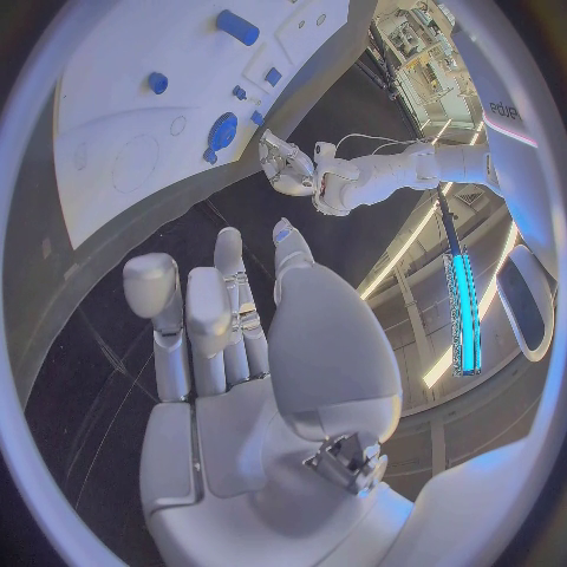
Query: Give the range difference of the spot at <377, 235> relative to the spot at <142, 230>. Measure in inches. Return JSON.
Result: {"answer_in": 37.1}
Query: Depth of the spot at <180, 164> from the viewer in inches? Return JSON.
Result: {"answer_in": 7.5}
Query: Say how far the spot at <147, 217> is from the spot at <401, 200>. Measure in inches. Return JSON.
Result: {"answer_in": 62.6}
Query: As seen in the photo, which lies farther from the camera: the spot at <147, 217> or the spot at <176, 249>? Return JSON.
Result: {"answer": "spot at <176, 249>"}
